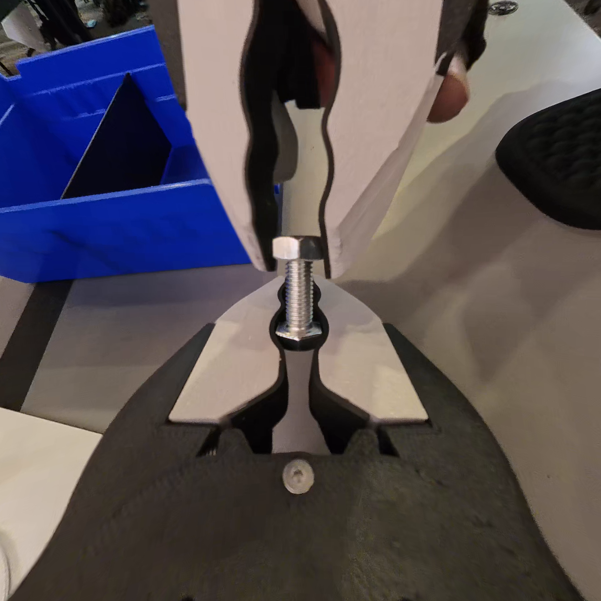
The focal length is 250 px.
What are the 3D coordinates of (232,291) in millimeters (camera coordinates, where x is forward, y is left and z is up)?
(226, 61, 8)

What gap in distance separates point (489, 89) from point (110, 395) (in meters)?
0.47

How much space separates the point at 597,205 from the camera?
18.2cm

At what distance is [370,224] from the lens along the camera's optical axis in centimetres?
7.6

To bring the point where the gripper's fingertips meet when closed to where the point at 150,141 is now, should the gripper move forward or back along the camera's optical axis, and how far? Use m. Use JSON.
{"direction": "forward", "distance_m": 0.141}

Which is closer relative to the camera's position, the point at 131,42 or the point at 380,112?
the point at 380,112

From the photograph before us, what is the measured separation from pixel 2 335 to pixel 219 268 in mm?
230

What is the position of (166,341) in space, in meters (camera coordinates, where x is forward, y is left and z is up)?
(0.217, 0.115, -0.036)

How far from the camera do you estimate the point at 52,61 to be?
25.1cm

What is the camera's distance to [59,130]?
0.999 feet

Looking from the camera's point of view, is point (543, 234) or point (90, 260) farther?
point (90, 260)

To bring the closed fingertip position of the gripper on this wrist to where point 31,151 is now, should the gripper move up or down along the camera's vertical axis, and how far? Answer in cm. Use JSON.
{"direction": "up", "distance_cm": 15.8}

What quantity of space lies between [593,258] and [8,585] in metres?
0.45

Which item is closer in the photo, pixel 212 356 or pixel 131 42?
pixel 212 356

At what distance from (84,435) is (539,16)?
649mm

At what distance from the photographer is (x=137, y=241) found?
0.634 feet

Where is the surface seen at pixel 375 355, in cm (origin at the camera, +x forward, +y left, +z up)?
(8.0, -2.4, -1.8)

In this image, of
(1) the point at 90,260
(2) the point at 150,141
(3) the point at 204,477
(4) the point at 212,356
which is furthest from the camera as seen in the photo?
(2) the point at 150,141

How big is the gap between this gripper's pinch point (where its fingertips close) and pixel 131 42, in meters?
0.30

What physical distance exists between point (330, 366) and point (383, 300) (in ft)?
0.45

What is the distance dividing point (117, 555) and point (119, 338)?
0.23m

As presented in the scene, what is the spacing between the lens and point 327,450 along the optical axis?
16.5 cm

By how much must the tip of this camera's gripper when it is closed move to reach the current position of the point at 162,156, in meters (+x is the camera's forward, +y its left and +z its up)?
(0.160, 0.165, 0.162)

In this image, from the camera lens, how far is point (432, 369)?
0.248ft

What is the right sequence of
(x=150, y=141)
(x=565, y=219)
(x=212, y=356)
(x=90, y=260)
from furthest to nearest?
(x=150, y=141)
(x=90, y=260)
(x=565, y=219)
(x=212, y=356)

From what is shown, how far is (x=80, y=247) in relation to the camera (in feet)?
0.66

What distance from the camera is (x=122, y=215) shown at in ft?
0.53
